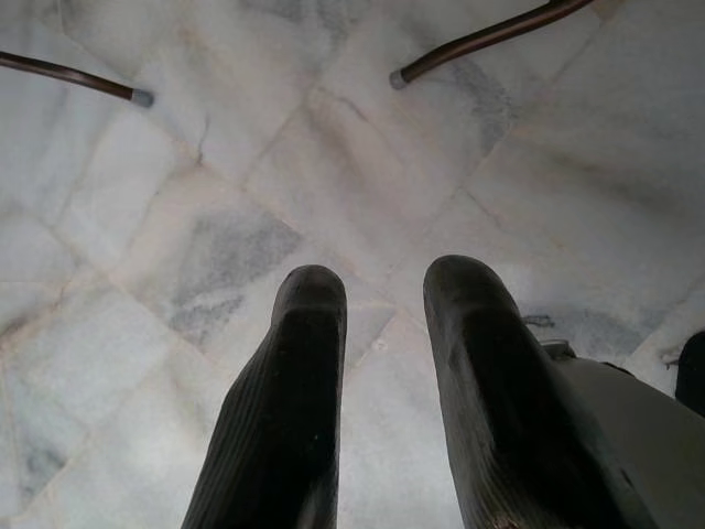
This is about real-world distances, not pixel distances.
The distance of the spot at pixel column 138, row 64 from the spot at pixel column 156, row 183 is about 0.214m.
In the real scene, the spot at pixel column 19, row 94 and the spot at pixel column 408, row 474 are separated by 0.939m, point to point.
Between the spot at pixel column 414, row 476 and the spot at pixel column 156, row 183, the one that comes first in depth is the spot at pixel column 414, row 476.
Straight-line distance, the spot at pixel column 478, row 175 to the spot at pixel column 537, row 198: 0.086m.
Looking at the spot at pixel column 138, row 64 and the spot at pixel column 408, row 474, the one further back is the spot at pixel column 138, row 64.
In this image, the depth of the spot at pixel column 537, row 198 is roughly 0.637m.
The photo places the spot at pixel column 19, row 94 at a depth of 0.841m.
